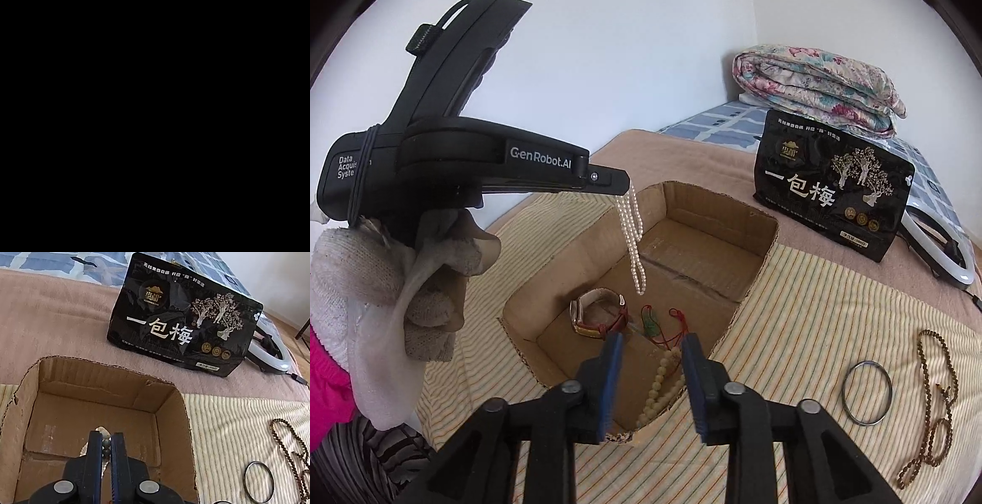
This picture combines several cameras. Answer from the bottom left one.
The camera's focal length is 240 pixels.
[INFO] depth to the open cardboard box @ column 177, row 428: 263 mm.
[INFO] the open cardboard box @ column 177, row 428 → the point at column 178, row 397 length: 36 mm.
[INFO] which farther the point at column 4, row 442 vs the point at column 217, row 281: The point at column 217, row 281.
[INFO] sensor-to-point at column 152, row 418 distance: 309 mm.
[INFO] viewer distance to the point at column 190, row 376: 410 mm.
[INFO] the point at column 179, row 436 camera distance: 257 mm.
